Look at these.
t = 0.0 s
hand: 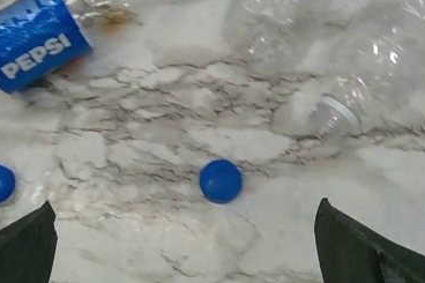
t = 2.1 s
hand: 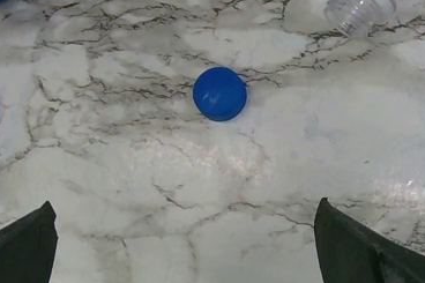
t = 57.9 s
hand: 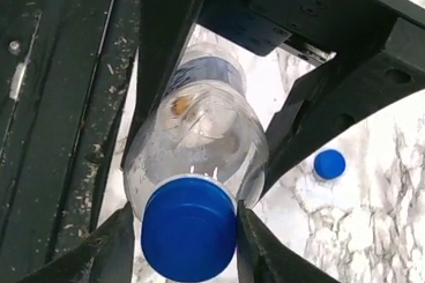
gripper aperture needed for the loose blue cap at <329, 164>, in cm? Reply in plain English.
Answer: The width of the loose blue cap at <329, 164> is 3.3 cm.
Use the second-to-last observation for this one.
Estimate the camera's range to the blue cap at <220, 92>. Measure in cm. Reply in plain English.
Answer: The camera is separated from the blue cap at <220, 92> by 25.7 cm.
